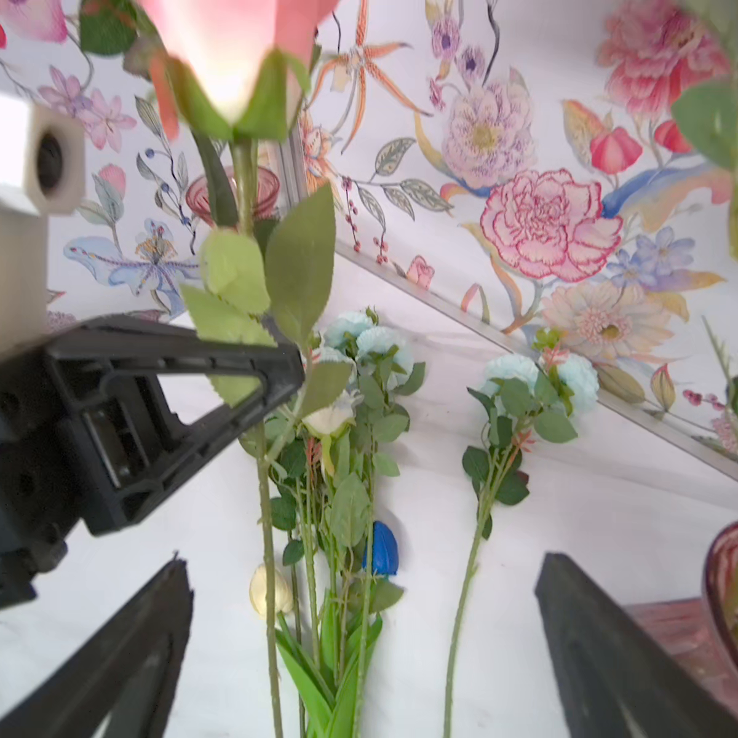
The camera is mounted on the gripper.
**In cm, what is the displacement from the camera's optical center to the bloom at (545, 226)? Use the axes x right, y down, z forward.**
(21.0, -13.5, 47.0)

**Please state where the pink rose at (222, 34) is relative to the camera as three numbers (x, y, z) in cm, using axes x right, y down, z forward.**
(-3.7, -7.8, 10.8)

